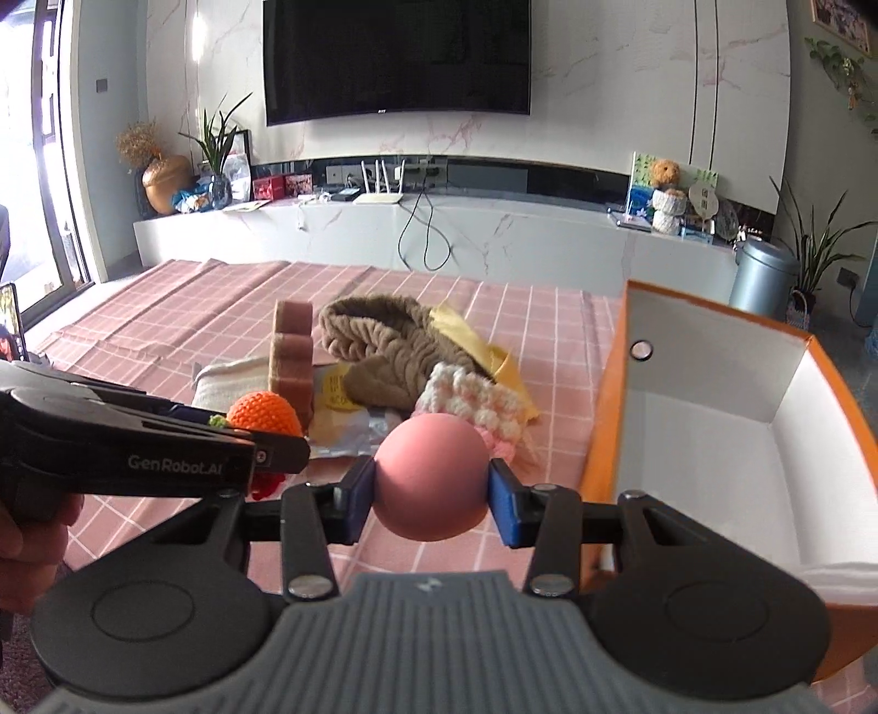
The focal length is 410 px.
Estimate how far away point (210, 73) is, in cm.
155.3
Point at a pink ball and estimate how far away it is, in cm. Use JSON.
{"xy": [431, 464], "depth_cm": 12.2}
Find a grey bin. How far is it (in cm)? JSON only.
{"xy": [766, 276], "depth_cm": 105.8}
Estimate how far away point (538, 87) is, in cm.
134.7
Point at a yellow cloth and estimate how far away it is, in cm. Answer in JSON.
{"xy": [492, 358], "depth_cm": 37.6}
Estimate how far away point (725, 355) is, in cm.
32.8
